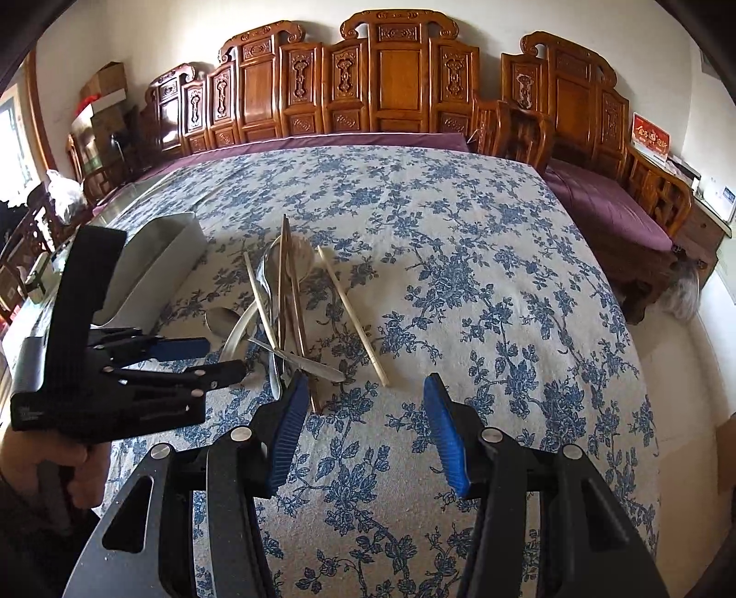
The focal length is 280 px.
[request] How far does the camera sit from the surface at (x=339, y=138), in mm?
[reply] 1027 mm.
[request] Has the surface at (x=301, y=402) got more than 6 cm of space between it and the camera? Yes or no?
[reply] Yes.
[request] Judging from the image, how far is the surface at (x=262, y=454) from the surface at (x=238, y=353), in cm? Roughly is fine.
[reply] 18 cm.
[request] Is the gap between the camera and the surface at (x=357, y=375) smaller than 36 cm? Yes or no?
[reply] Yes.
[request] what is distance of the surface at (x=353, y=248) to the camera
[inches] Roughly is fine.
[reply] 13 in.
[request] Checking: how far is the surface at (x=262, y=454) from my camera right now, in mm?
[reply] 68 mm.
